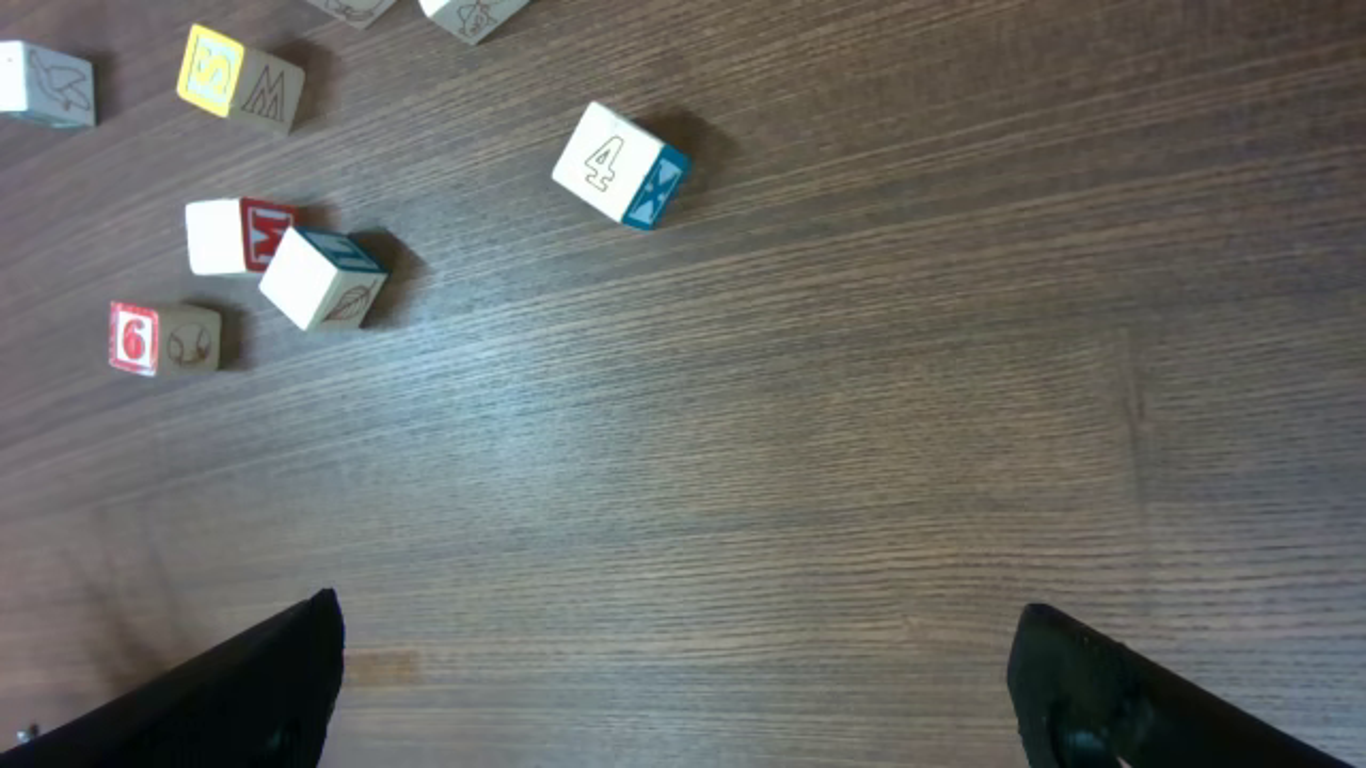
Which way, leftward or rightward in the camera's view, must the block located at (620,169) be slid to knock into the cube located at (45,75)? leftward
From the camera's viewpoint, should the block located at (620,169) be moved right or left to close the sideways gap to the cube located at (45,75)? left
